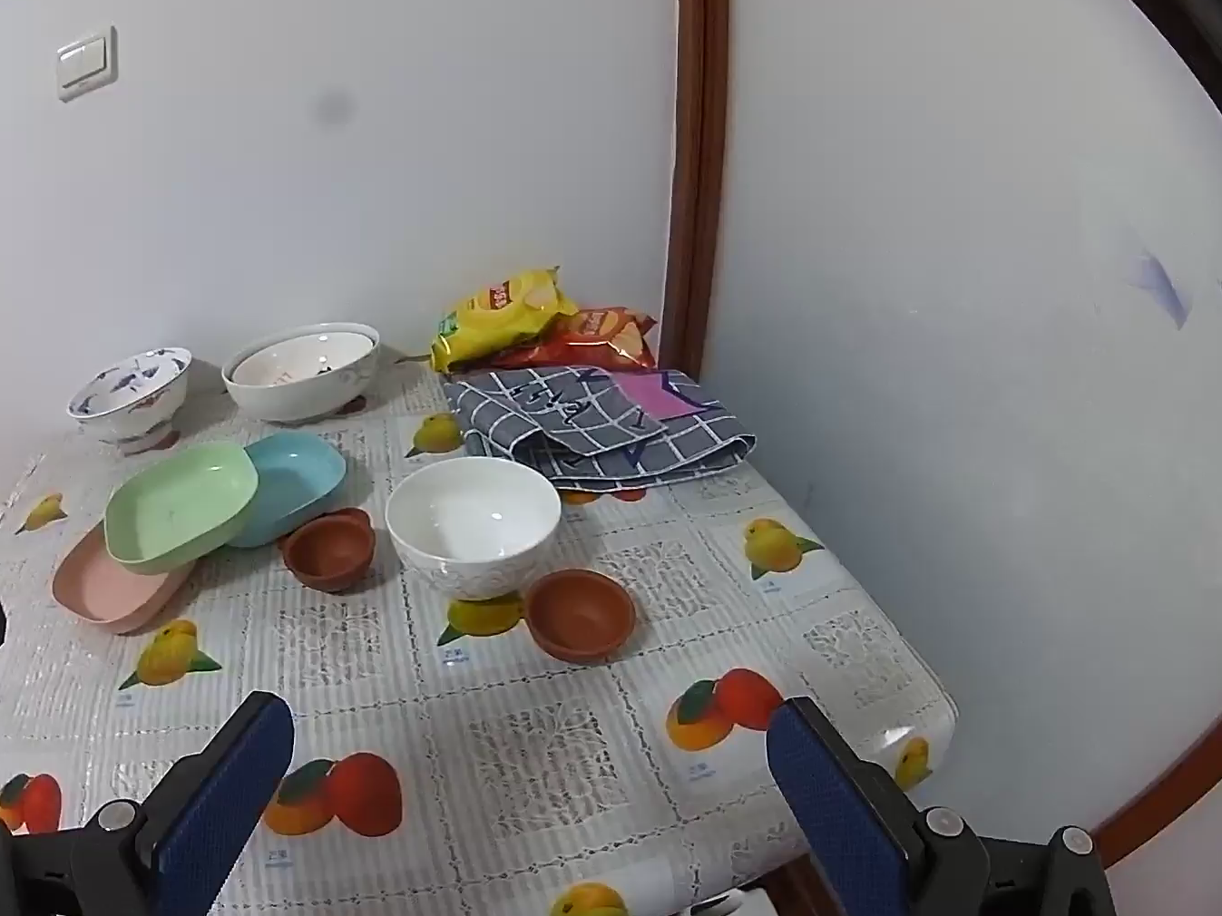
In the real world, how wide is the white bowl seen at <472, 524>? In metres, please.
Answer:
0.119 metres
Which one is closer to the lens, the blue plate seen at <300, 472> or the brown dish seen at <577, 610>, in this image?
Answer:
the brown dish
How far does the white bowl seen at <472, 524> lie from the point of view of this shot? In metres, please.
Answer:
0.432 metres
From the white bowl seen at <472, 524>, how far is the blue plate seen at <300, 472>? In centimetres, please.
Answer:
20.3 centimetres
